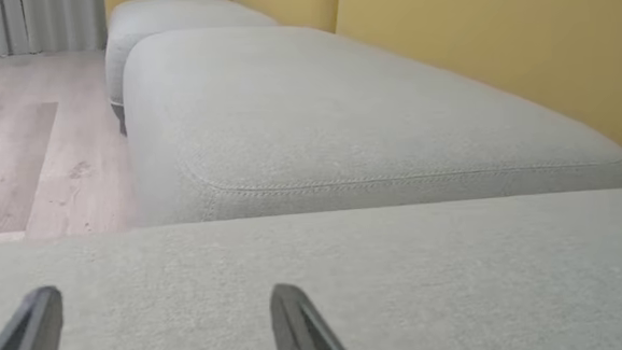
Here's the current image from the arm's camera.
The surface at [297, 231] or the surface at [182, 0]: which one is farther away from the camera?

the surface at [182, 0]

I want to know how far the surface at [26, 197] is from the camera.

1.24 meters

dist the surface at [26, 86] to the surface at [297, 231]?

2.45 meters

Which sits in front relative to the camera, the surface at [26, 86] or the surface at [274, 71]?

the surface at [274, 71]

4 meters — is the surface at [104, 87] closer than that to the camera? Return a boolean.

true

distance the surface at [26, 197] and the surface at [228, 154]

0.90 meters

